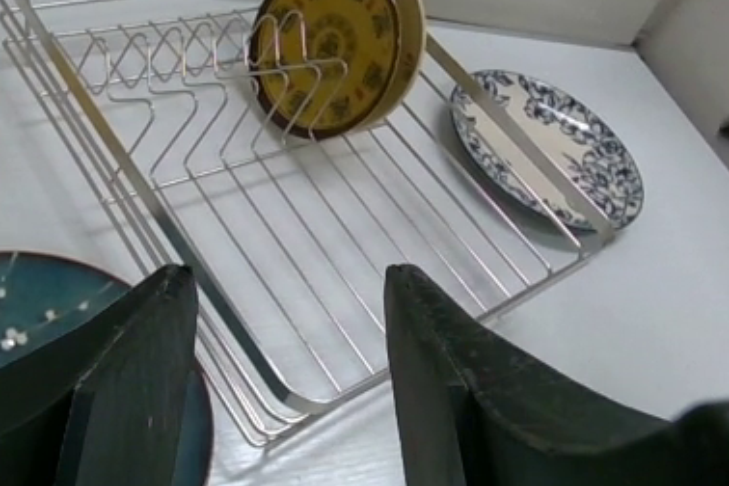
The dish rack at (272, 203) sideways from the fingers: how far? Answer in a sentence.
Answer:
Centering the tool tip on the dish rack at (272, 203) calls for a sideways translation of 2.7 cm to the left.
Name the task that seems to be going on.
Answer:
Handling plates at a rack
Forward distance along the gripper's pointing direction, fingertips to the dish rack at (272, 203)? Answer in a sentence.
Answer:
The remaining forward travel before the fingers are even with the dish rack at (272, 203) is 28.9 cm.
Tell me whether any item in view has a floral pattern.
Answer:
Yes, it does.
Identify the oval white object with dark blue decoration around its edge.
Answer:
A plate
